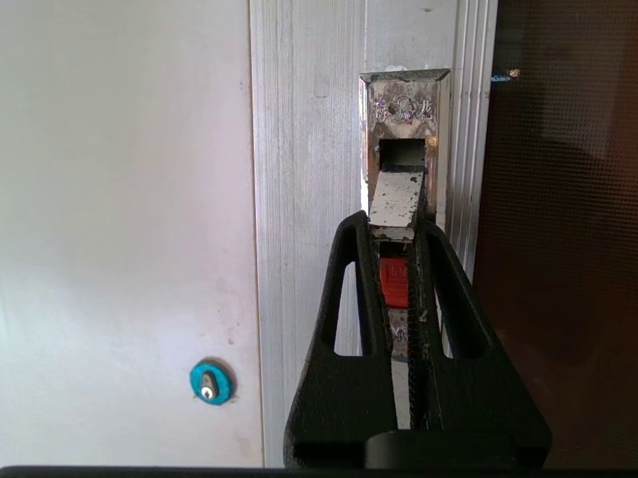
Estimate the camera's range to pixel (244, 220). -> 38.7 cm.
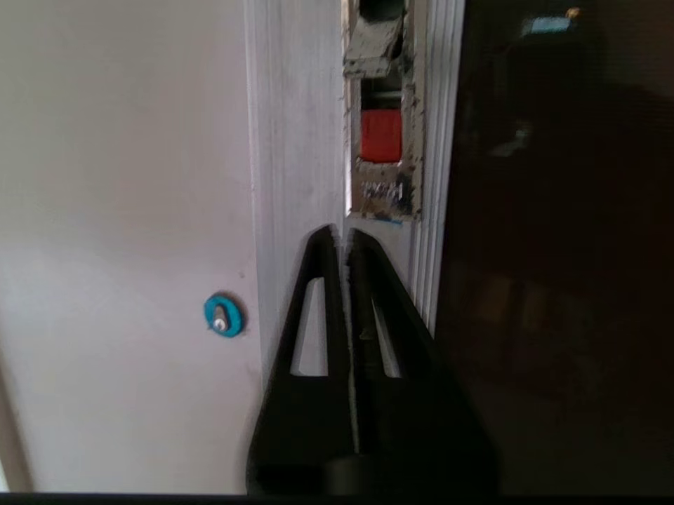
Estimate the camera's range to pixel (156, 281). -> 50.6 cm.
